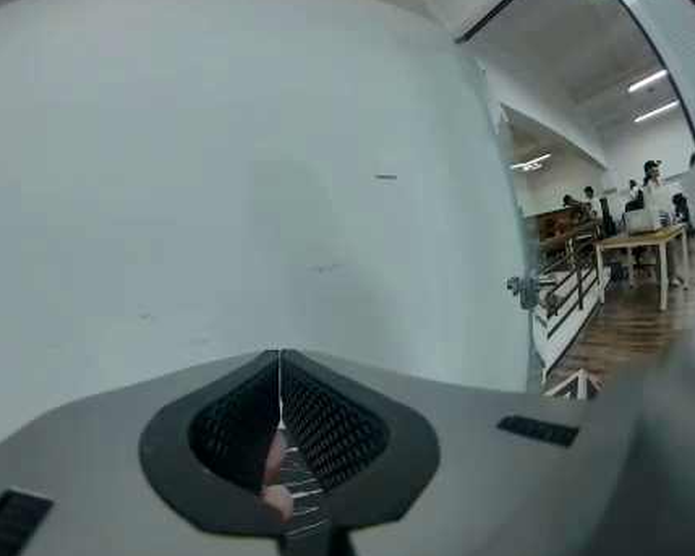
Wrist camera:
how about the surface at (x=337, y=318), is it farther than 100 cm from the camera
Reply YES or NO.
NO
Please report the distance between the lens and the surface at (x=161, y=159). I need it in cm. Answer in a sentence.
The camera is separated from the surface at (x=161, y=159) by 45.0 cm.
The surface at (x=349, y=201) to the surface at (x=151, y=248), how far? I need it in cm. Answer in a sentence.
From the surface at (x=349, y=201) to the surface at (x=151, y=248) it is 57.3 cm.
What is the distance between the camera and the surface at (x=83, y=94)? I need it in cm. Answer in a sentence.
Seen from the camera, the surface at (x=83, y=94) lies at a depth of 29.4 cm.
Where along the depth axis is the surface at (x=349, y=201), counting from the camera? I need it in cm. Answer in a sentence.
The camera sees the surface at (x=349, y=201) at a depth of 73.0 cm.
